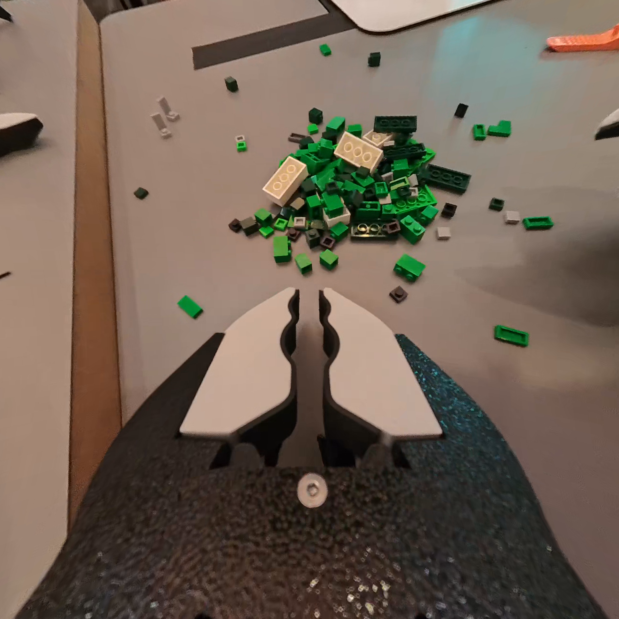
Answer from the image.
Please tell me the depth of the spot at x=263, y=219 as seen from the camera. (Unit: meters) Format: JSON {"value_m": 0.179}
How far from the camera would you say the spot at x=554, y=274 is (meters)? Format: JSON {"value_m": 0.162}
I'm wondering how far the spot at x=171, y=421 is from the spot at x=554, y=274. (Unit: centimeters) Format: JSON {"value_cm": 21.7}
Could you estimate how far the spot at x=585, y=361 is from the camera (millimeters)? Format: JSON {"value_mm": 141}
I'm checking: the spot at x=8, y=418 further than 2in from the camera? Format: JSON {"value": true}
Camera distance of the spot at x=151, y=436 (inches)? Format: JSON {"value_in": 2.4}
